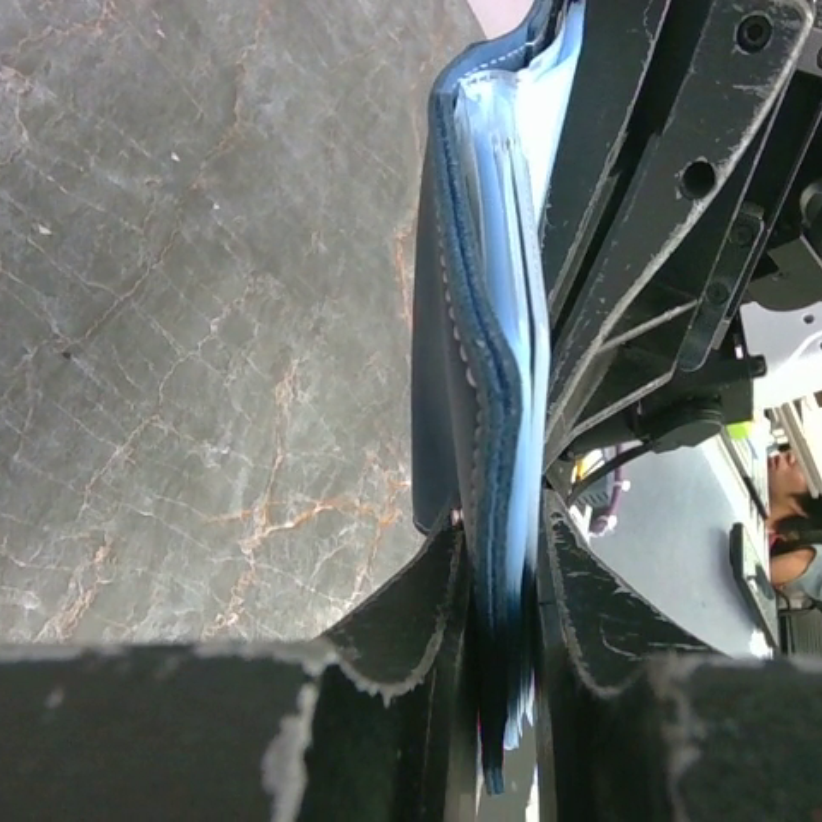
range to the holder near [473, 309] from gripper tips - 2.4 in
